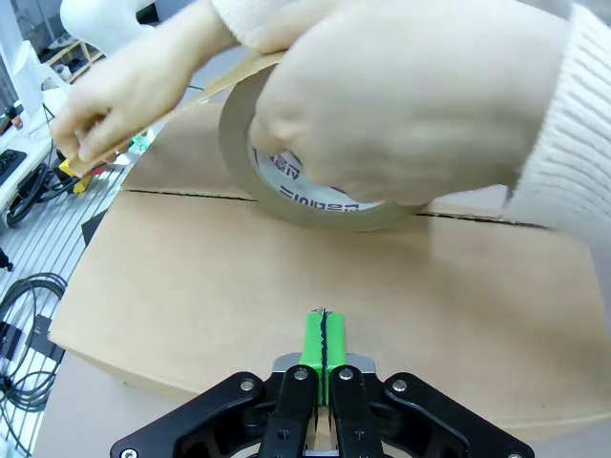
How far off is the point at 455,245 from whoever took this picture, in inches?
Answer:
7.3 inches
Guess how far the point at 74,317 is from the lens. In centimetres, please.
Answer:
17.7 centimetres
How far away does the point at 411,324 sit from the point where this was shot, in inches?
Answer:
6.2 inches
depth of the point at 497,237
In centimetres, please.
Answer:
18.6 centimetres
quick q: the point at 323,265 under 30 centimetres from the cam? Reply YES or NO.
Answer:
YES
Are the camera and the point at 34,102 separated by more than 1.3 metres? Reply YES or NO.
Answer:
NO
